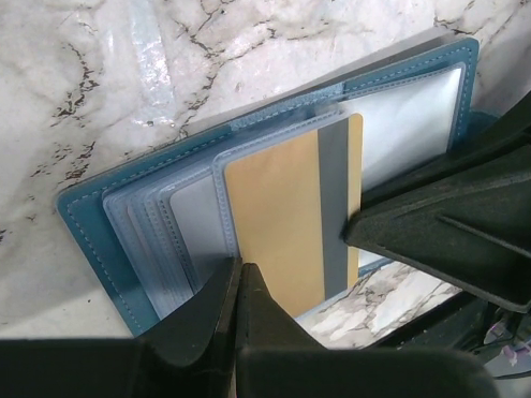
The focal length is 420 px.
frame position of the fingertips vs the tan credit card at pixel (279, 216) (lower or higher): lower
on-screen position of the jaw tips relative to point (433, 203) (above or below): below
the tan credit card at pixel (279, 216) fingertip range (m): 0.025
